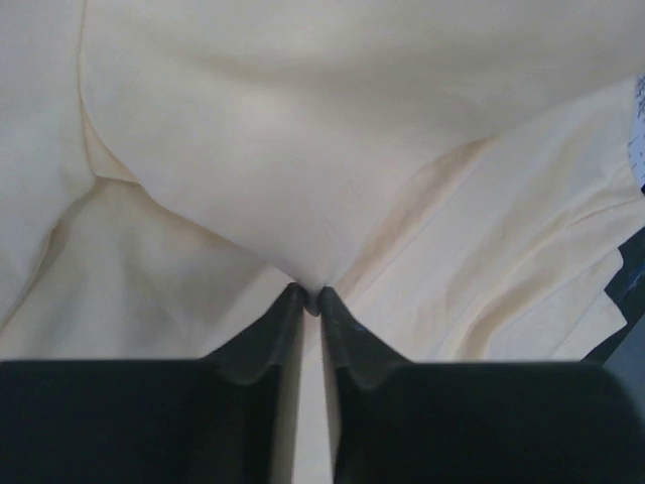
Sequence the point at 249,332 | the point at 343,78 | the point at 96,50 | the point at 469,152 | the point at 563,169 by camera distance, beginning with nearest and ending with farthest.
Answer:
the point at 249,332
the point at 96,50
the point at 343,78
the point at 469,152
the point at 563,169

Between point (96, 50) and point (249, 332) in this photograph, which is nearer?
point (249, 332)

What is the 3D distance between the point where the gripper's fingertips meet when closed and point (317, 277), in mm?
31

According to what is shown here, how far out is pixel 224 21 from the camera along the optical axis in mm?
128

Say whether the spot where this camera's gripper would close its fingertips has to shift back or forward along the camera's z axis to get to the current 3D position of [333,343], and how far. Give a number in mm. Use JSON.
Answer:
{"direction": "back", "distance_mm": 58}

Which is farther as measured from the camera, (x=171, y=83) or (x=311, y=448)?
(x=311, y=448)

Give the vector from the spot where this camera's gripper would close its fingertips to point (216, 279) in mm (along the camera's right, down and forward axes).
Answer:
(-41, -3, 21)

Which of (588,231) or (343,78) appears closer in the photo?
(343,78)

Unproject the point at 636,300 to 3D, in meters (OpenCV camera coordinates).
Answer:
(0.283, 0.049, 0.343)

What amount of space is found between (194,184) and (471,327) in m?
0.204

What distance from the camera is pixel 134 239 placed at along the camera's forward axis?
148 millimetres

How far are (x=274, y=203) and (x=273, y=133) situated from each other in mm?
27

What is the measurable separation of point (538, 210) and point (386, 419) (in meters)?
0.254

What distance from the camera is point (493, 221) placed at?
232 millimetres

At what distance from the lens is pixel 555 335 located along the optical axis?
302 mm

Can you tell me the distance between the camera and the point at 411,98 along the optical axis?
0.172m

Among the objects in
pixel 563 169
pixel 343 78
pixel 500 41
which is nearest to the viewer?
pixel 343 78

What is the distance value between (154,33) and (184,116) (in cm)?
2.6

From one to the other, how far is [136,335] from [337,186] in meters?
0.106

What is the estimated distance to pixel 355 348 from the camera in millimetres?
87

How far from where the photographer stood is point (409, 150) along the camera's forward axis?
18.5 cm

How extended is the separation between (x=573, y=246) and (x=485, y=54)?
143mm

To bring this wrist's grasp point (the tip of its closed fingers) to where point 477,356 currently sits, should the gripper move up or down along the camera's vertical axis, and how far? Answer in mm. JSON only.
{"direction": "down", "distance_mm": 60}

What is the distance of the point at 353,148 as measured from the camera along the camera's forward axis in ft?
0.565

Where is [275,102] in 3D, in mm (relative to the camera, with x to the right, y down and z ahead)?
(-15, -55, 151)

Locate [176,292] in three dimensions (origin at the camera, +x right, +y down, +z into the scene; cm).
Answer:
(-5.8, 2.0, 16.5)

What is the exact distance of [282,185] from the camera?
16.1 centimetres
